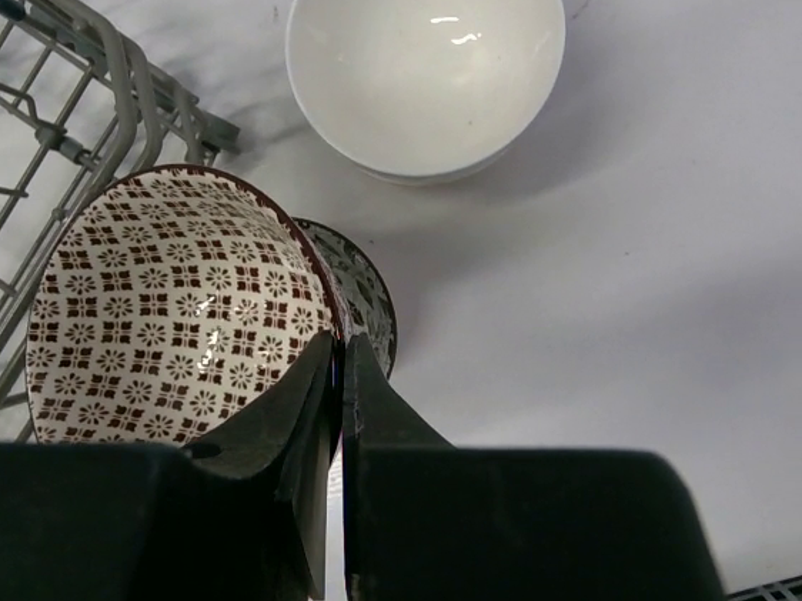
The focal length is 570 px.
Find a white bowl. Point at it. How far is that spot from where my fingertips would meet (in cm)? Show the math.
Where the fingertips would meet: pixel (341, 347), depth ≈ 14.9 cm
White bowl: pixel (427, 42), depth ≈ 27.8 cm
Forward = object depth - fingertip depth = 27.8 - 14.9 = 12.9 cm
Right of the fingertips ≈ 3.8 cm
Down from the fingertips ≈ -13.5 cm
Total distance = sqrt(forward^2 + right^2 + down^2) = sqrt(12.9^2 + 3.8^2 + (-13.5)^2) = 19.1 cm
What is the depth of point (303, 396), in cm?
9.9
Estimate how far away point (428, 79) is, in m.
0.285
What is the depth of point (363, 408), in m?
0.093
